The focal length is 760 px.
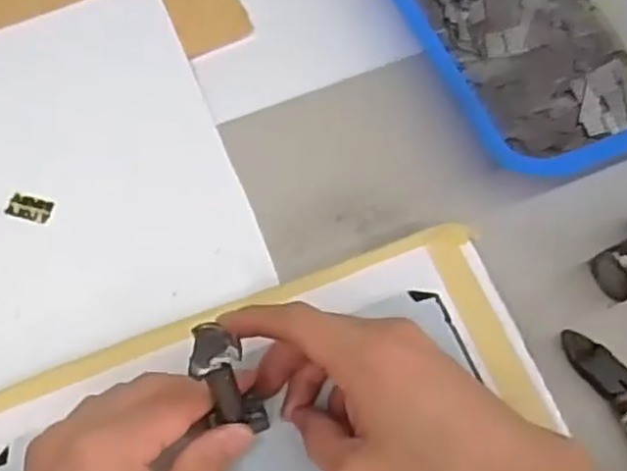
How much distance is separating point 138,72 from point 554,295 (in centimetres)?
29.4

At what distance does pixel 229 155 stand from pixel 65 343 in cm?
14.9

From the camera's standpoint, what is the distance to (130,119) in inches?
19.11

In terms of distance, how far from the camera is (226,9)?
517 millimetres

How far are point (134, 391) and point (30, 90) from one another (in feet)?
0.822

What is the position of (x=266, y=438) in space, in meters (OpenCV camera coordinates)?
(-0.024, 0.105, 0.386)

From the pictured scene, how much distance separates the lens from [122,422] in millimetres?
310

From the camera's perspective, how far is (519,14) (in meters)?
0.498

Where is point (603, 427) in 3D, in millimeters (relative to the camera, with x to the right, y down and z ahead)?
(153, 101, 393)

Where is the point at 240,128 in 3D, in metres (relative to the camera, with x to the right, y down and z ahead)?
(-0.045, -0.066, 0.478)

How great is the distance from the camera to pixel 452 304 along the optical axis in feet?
1.371

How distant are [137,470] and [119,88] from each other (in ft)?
0.895

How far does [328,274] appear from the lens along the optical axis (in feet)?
1.427

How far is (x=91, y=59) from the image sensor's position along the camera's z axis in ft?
1.653

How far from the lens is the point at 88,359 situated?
420 mm

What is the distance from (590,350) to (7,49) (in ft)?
1.339

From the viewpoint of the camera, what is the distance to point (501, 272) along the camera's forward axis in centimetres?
43.3

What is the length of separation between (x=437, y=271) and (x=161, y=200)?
171mm
